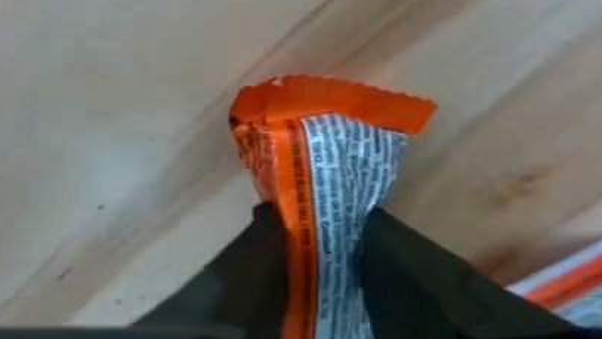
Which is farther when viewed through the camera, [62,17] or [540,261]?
[540,261]

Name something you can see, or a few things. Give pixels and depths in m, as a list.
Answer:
- orange-wrapped candy (336,154): 0.093 m

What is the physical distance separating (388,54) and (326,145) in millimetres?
28

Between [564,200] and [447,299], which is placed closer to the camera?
[447,299]

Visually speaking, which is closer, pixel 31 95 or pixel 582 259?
pixel 31 95

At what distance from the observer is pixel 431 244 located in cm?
8.6

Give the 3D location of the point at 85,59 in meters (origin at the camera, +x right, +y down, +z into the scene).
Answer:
(-0.047, -0.024, 0.102)

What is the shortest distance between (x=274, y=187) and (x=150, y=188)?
0.040 m

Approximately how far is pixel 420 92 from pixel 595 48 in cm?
3.9

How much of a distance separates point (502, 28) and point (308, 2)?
4.2 centimetres

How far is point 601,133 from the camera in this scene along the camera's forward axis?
117 mm

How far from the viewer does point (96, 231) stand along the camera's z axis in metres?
0.121

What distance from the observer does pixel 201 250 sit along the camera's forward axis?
0.125 metres

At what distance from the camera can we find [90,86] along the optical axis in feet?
0.342

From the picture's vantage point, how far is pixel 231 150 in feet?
0.371

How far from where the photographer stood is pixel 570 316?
0.119 m

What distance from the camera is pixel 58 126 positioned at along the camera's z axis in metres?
0.108

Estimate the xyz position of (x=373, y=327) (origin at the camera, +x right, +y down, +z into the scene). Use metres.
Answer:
(0.014, 0.031, 0.095)
